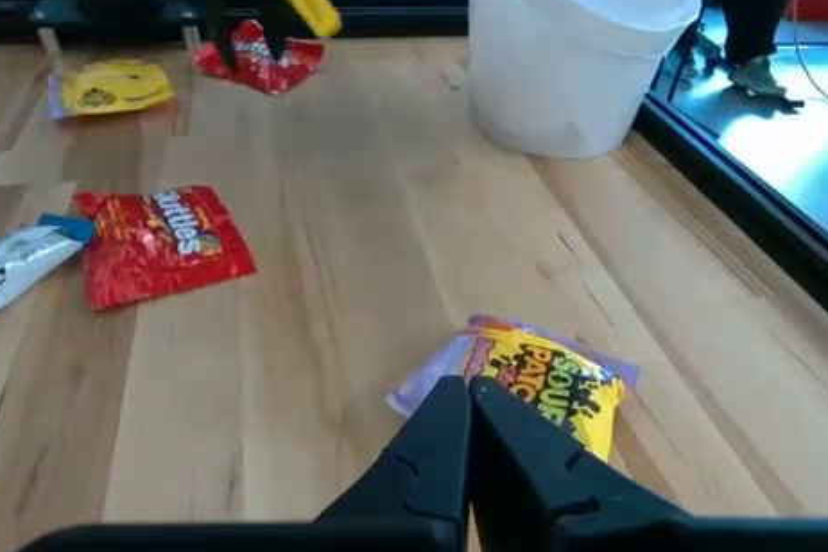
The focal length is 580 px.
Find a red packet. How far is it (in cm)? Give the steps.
Location: (165, 248)
Opposite edges: (85, 251), (237, 231)
Size in pixels = √((237 − 85)² + (251 − 231)²) = 153 px
Physical size ≈ 6.9 cm
Distance from the camera = focal length × physical size / size in pixels = 580 × 6.9 / 153 = 26.2 cm
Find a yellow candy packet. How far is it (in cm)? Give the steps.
Location: (117, 85)
Opposite edges: (48, 93), (168, 80)
Size in pixels = √((168 − 48)² + (93 − 80)²) = 121 px
Physical size ≈ 8.2 cm
Distance from the camera = focal length × physical size / size in pixels = 580 × 8.2 / 121 = 39.3 cm
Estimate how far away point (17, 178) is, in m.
0.322
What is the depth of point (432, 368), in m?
0.215
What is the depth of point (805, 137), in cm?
244.4
